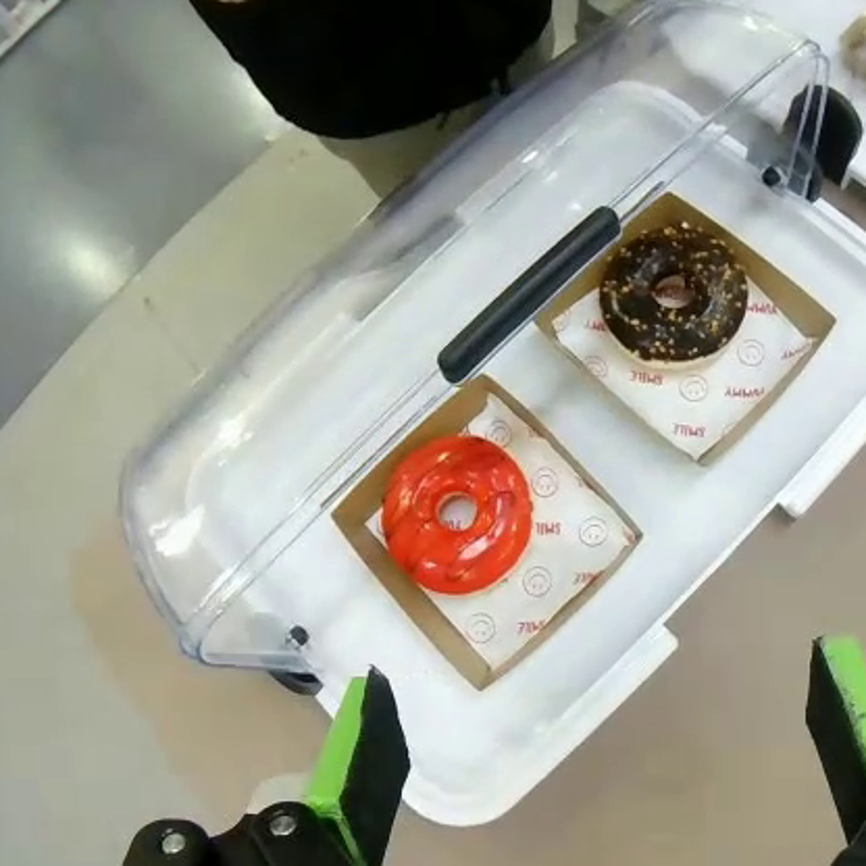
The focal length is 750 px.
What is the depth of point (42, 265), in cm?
173.2
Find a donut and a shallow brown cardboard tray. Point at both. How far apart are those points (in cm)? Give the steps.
Donut: pixel (448, 558), depth ≈ 42.7 cm
Shallow brown cardboard tray: pixel (440, 631), depth ≈ 43.8 cm
Offset in the image plane ≈ 4.6 cm
Depth offset = 43.8 − 42.7 = 1.1 cm
Total distance = √(offset in the image plane² + depth offset²) = √(4.6² + 1.1²) = 4.7 cm
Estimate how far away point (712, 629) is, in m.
0.435
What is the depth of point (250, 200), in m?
1.643
